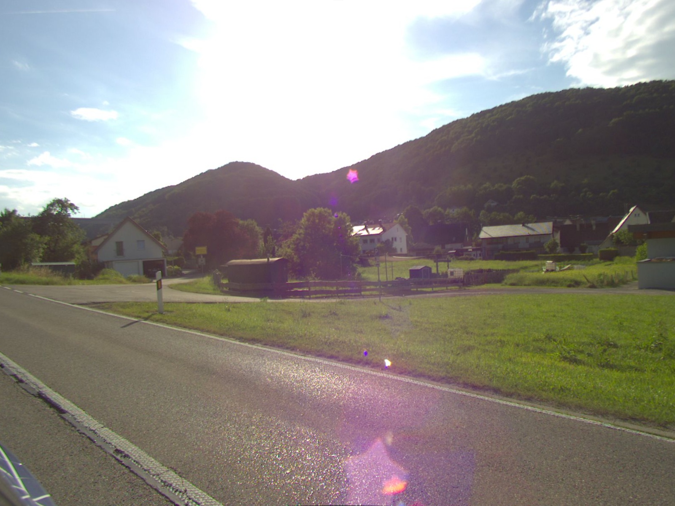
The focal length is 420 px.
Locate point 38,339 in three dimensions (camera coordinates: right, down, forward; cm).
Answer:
(-551, 156, 782)

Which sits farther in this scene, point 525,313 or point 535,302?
point 535,302

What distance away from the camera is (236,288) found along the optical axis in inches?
948

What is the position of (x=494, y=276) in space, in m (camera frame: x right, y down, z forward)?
(16.42, 2.39, 43.74)

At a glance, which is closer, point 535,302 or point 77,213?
point 535,302

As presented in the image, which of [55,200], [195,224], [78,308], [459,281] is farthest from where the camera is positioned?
[195,224]

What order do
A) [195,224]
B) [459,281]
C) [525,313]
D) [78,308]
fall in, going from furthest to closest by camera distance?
[195,224] > [459,281] > [525,313] > [78,308]

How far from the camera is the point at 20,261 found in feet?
122

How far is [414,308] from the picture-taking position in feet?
57.5

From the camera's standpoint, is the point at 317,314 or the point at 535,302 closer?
the point at 317,314

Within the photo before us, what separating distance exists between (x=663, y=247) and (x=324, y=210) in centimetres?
3519

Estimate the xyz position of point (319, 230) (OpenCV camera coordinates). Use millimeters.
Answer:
(-2236, -2773, 52098)

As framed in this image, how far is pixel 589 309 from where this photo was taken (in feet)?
52.8

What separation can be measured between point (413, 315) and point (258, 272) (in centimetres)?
1274

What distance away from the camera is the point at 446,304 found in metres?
19.7

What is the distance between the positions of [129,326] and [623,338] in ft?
35.3

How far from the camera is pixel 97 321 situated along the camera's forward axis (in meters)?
9.94

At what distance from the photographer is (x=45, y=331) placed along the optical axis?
860 centimetres

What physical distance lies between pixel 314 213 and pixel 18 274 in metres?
30.2

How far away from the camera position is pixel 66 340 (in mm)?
7654

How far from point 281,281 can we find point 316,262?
24.1 meters

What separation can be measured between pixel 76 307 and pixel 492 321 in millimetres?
12532

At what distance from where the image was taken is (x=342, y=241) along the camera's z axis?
51942 mm
